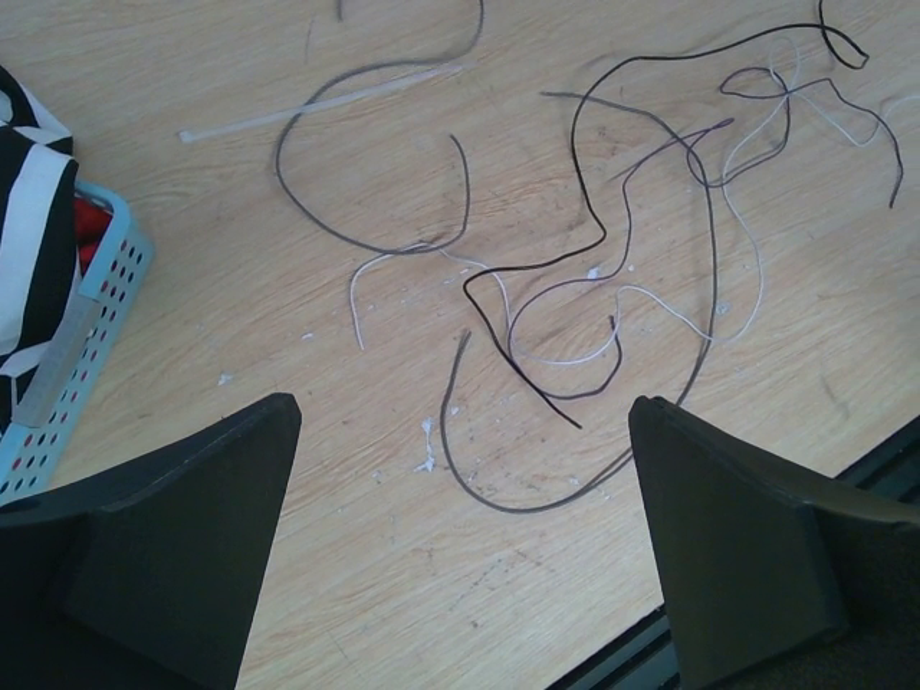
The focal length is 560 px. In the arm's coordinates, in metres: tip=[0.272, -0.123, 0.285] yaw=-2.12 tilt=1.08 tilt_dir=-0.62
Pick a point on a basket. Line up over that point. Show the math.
Basket: at (46, 416)
Where the gripper would land: (404, 444)
Error right in the picture ≈ -0.213 m
Error up in the picture ≈ 0.013 m
Picture right, in the arm's axes = (cos(yaw), sin(yaw)) = (cos(-2.12), sin(-2.12)) = (-0.522, -0.853)
Picture up, in the arm's axes = (-sin(yaw), cos(yaw)) = (0.853, -0.522)
Move = error right × picture right + error up × picture up = -0.213 × (-0.522, -0.853) + 0.013 × (0.853, -0.522) = (0.122, 0.175) m
Target = tip + move = (0.272, -0.123) + (0.122, 0.175) = (0.394, 0.052) m
Distance to move = √(0.122² + 0.175²) = 0.213 m
Lined up to begin with (within 0.02 m)? 0.213 ≥ 0.02, so no
